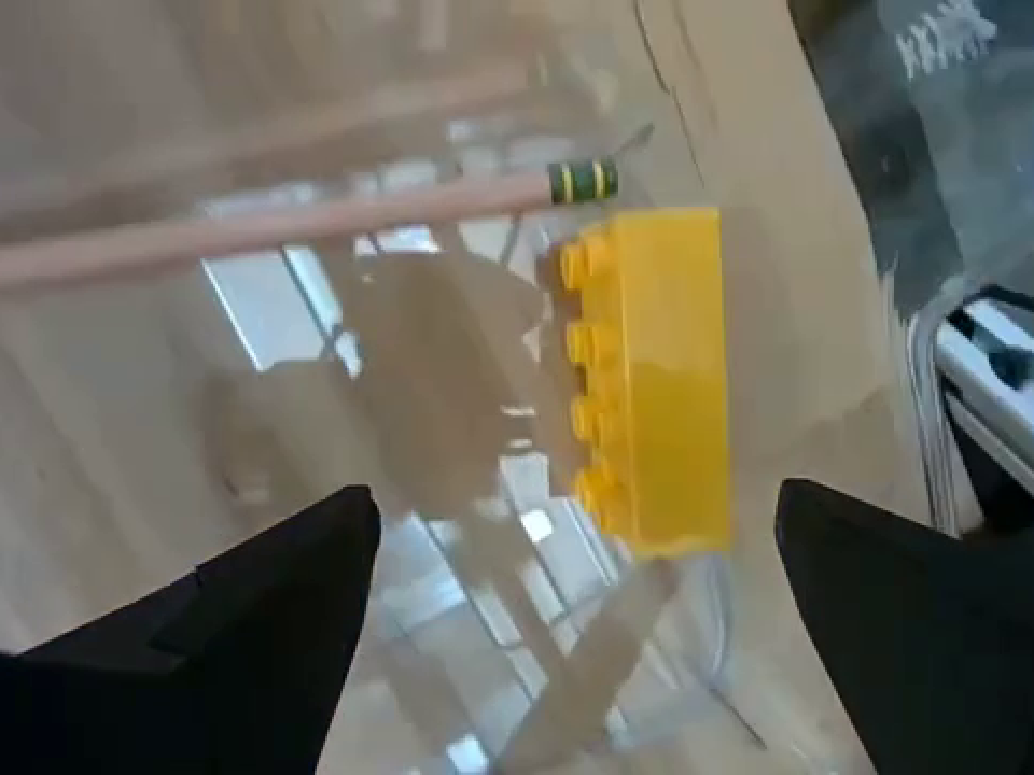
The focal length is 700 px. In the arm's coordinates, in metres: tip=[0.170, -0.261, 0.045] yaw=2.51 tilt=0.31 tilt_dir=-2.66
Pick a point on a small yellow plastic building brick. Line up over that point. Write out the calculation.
Small yellow plastic building brick: pixel (655, 377)
Going straight down, the gripper lands at: (530, 457)
Offset right in the image ≈ 0.020 m
Offset up in the image ≈ 0.020 m
Image right, in the arm's axes = (cos(yaw), sin(yaw)) = (cos(2.51), sin(2.51)) = (-0.807, 0.590)
Image up, in the arm's axes = (-sin(yaw), cos(yaw)) = (-0.590, -0.807)
Move = offset right × image right + offset up × image up = 0.020 × (-0.807, 0.590) + 0.020 × (-0.590, -0.807) = (-0.028, -0.004) m
Goal = tip + move = (0.170, -0.261) + (-0.028, -0.004) = (0.142, -0.265) m
Distance to move = √((-0.028)² + (-0.004)²) = 0.028 m
Already lined up (within 0.02 m)? 0.028 ≥ 0.02, so no
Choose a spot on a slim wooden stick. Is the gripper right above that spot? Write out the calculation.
Slim wooden stick: pixel (182, 237)
Going straight down, the gripper lands at: (530, 457)
Offset right in the image ≈ -0.075 m
Offset up in the image ≈ 0.049 m
Image right, in the arm's axes = (cos(yaw), sin(yaw)) = (cos(2.51), sin(2.51)) = (-0.807, 0.590)
Image up, in the arm's axes = (-sin(yaw), cos(yaw)) = (-0.590, -0.807)
Move = offset right × image right + offset up × image up = -0.075 × (-0.807, 0.590) + 0.049 × (-0.590, -0.807) = (0.032, -0.084) m
Goal = tip + move = (0.170, -0.261) + (0.032, -0.084) = (0.202, -0.345) m
Distance to move = √(0.032² + (-0.084)²) = 0.090 m
Lined up (within 0.02 m)? 0.090 ≥ 0.02, so no
